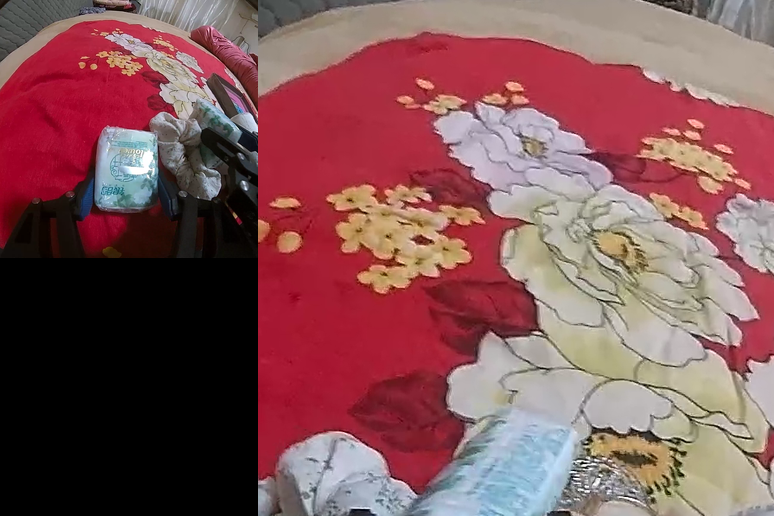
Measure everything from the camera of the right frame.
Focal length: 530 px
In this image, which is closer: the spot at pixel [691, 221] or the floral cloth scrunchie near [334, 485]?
the floral cloth scrunchie near [334, 485]
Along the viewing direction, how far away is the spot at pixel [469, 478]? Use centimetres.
11.7 cm
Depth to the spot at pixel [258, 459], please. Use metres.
0.160 m
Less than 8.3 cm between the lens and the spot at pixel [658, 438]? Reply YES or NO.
NO
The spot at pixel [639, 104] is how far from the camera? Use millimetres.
531 mm
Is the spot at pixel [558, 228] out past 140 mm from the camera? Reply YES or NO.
YES
